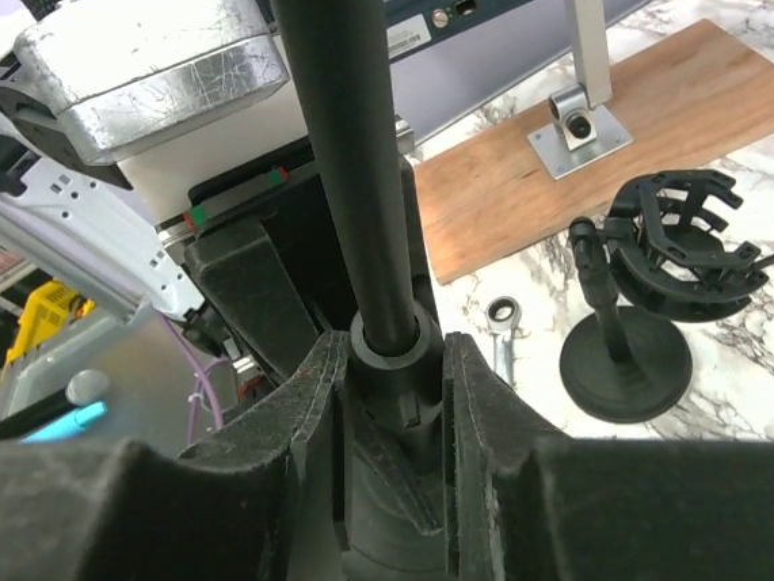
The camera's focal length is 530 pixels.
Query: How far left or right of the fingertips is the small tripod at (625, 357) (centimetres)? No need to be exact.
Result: 18 right
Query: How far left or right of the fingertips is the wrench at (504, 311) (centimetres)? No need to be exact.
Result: 9 right
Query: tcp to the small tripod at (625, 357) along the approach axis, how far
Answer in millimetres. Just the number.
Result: 154
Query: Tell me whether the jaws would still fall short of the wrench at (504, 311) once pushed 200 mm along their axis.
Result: yep
